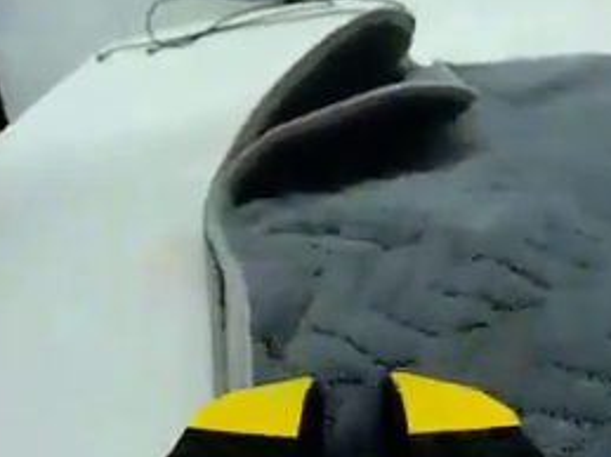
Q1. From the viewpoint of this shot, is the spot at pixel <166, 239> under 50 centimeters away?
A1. Yep

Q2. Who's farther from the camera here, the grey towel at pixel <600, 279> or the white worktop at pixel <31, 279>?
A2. white worktop

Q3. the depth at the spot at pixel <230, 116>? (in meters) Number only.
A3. 0.384

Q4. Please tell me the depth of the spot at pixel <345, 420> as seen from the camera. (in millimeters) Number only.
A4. 120

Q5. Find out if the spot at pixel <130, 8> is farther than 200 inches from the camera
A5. Nope

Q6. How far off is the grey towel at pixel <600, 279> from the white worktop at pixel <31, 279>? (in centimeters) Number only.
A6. 23.6

